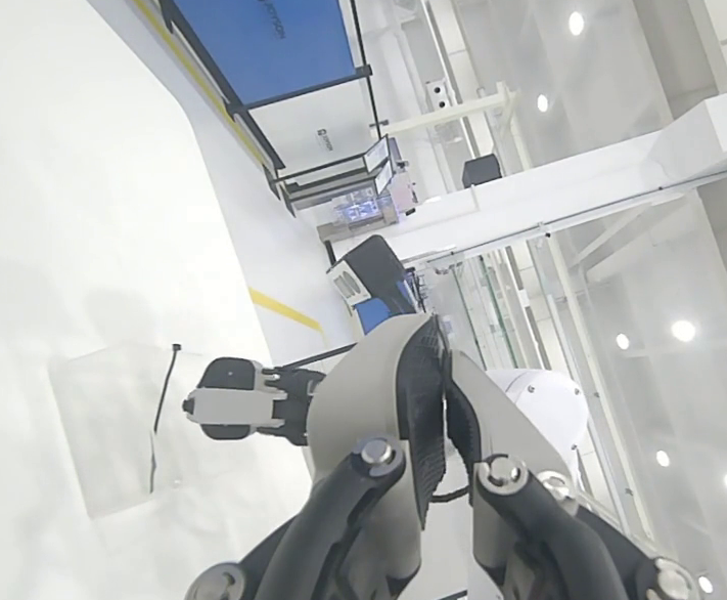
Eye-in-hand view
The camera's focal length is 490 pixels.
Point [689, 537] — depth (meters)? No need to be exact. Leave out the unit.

3.64

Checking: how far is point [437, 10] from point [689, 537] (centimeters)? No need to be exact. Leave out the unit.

567

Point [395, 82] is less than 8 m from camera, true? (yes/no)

yes

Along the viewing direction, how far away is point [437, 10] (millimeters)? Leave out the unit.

4980

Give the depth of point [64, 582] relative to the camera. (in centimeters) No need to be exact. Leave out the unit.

24

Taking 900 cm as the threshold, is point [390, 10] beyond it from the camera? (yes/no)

no

